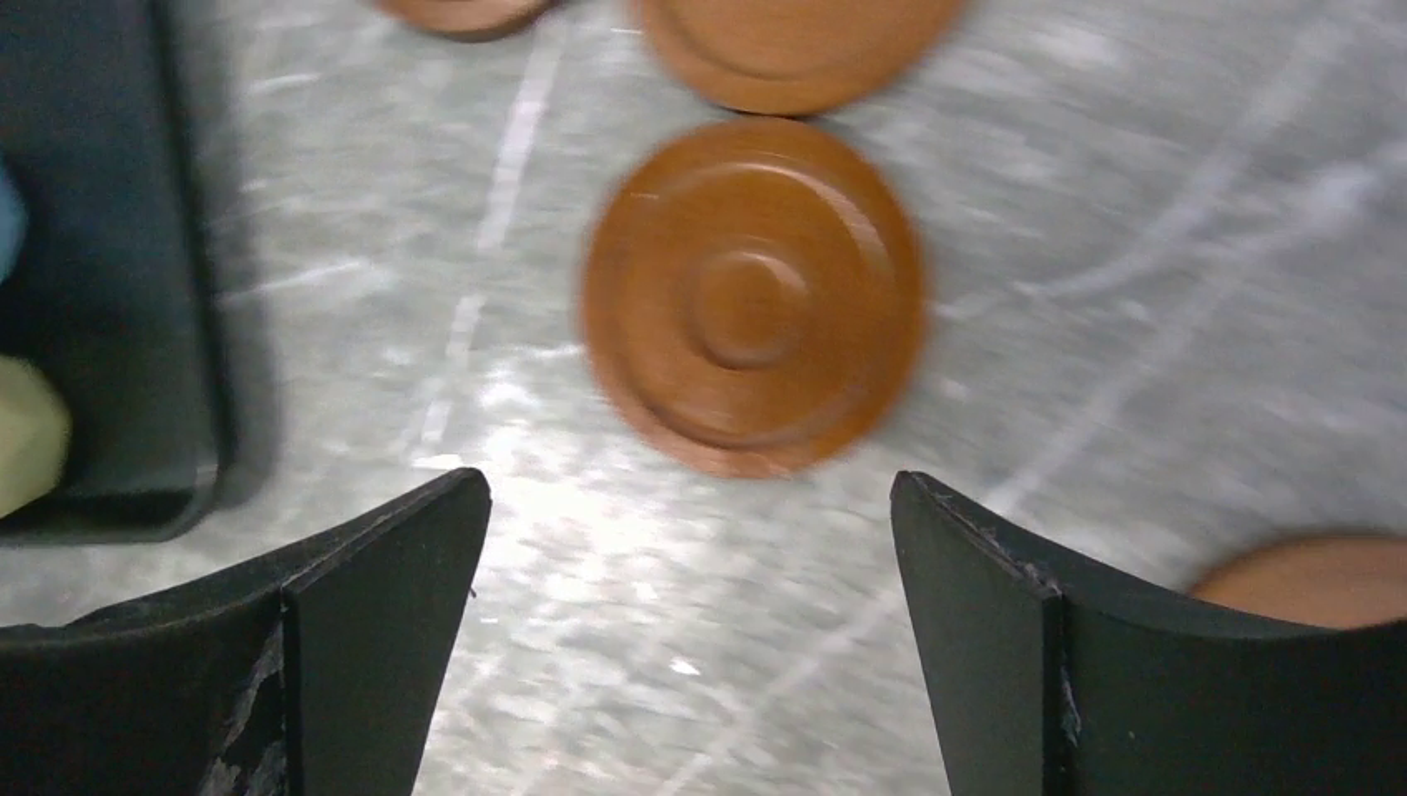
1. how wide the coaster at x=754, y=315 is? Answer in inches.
About 4.2 in.
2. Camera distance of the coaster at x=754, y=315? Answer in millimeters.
223 mm from the camera.
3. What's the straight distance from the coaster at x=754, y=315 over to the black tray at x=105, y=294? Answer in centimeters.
Close to 27.0 cm.
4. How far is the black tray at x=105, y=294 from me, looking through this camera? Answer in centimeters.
I'd estimate 29.0 cm.
